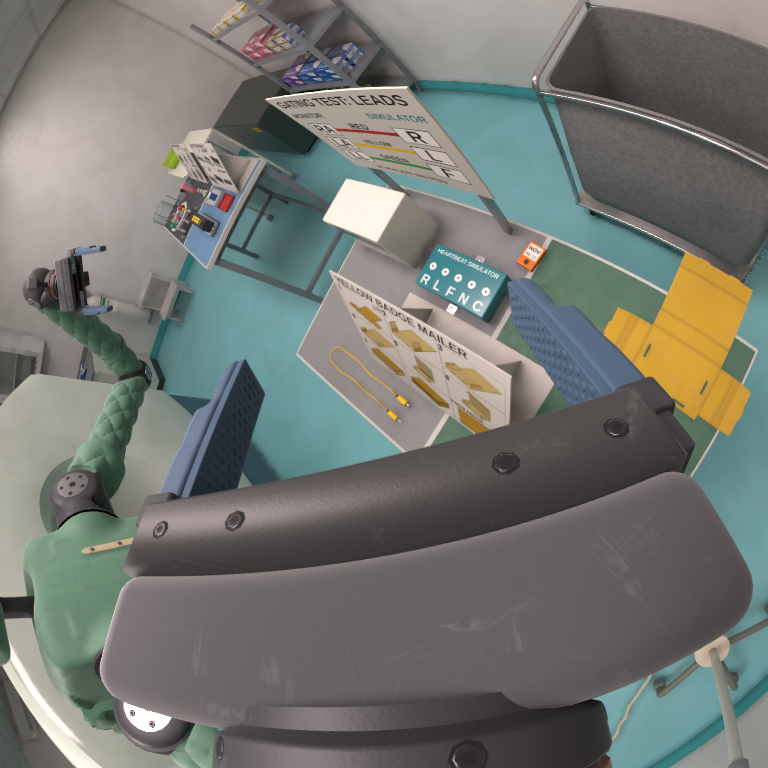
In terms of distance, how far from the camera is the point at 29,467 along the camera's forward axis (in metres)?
1.125

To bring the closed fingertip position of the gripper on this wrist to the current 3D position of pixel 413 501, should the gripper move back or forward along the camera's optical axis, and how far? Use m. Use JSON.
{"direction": "back", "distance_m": 0.093}

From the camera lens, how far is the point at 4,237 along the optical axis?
81.16 inches

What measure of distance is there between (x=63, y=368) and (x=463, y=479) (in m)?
4.759

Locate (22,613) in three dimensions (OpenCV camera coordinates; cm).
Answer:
(-56.3, 35.8, 31.3)

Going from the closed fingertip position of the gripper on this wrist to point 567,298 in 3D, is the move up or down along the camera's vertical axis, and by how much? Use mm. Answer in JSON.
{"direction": "up", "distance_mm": 156}

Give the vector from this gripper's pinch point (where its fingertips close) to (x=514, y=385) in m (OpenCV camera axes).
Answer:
(0.269, 0.021, 0.589)

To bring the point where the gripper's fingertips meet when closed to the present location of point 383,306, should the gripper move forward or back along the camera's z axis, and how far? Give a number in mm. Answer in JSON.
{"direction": "forward", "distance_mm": 495}

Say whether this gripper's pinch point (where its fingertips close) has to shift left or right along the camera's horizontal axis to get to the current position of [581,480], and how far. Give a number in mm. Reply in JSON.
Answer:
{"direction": "right", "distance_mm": 33}

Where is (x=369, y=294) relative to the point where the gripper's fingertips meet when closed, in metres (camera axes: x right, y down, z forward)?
(-0.023, -0.140, 0.502)

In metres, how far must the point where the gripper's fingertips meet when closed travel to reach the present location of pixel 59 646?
0.608

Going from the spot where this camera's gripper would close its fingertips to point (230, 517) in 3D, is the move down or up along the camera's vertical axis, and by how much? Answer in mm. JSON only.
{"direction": "down", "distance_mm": 44}

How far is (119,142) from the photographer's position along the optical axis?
8.027 feet

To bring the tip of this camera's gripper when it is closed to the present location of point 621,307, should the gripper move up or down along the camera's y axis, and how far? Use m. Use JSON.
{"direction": "up", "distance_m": 0.131}

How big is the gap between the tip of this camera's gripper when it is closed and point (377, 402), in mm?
793

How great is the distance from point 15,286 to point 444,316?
13.580 ft

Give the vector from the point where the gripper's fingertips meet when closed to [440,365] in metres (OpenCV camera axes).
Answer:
(0.100, -0.014, 0.496)

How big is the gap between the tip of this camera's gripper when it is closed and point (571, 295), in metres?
0.680

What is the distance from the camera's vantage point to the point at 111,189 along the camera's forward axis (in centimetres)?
266.2

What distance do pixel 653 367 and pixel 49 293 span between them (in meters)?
1.203
